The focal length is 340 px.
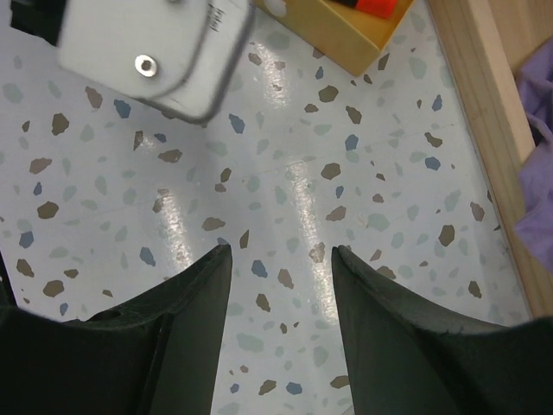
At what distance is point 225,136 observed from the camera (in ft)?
1.02

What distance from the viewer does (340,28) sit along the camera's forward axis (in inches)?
10.10

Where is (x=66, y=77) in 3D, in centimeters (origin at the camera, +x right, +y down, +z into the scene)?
(-19.2, -12.0, 29.7)

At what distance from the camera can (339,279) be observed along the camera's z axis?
13.2 centimetres

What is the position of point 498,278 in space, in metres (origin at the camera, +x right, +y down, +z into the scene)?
(0.214, 0.066, 0.334)

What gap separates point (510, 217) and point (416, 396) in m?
0.32

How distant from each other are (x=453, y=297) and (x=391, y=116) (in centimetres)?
18.7

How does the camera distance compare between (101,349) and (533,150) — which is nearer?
(101,349)

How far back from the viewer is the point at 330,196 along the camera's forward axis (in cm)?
31.9

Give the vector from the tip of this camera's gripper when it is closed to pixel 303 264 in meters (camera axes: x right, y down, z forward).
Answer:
(0.020, 0.030, 0.171)

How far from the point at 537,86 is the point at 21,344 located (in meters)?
0.37

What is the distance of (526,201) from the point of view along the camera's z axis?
274 mm

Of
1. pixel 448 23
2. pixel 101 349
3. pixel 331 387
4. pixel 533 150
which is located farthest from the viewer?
pixel 331 387

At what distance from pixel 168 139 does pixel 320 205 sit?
5.92 inches

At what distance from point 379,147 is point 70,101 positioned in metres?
0.28

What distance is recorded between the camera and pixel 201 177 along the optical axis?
1.017 feet

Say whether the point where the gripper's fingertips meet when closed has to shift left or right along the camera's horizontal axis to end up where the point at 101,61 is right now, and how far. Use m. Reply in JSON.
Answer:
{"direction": "left", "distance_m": 0.048}

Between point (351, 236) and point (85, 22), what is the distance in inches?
10.71

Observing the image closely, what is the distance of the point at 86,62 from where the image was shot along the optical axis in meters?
0.09

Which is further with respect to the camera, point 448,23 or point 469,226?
point 469,226

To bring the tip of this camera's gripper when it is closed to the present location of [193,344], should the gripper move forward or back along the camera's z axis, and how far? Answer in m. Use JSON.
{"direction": "back", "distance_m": 0.060}

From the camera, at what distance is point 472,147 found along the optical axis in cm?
32.6

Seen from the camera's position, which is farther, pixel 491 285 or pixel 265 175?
pixel 491 285

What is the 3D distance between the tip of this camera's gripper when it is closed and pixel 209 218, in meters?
0.18

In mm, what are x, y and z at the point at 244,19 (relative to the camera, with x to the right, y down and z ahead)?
(-11, -55, 96)

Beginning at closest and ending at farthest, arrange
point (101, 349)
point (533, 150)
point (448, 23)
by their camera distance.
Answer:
point (101, 349) → point (533, 150) → point (448, 23)

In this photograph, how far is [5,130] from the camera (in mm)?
296
